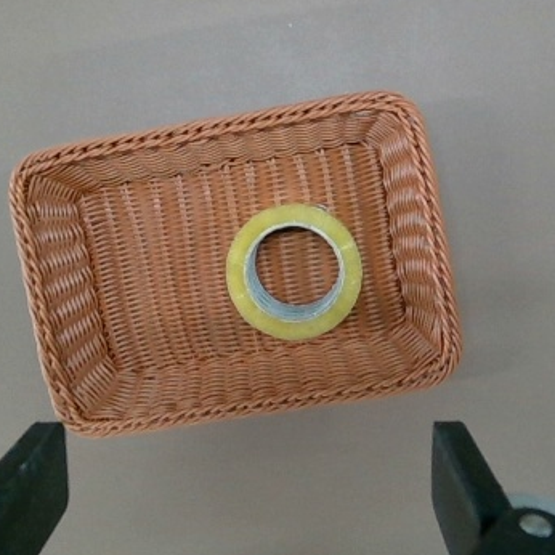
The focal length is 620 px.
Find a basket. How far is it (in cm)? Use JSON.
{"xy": [236, 411], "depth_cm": 51.4}
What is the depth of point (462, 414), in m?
0.566
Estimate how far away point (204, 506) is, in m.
0.579
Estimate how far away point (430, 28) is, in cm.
55.1
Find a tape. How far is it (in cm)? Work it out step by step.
Position in the image: (236, 273)
Endpoints: (294, 204), (294, 340)
Size in the image = 340 - 204 = 136 px
True size ≈ 11.2 cm
Distance = focal length · true size / size in the image = 620 · 11.2 / 136 = 51.1 cm
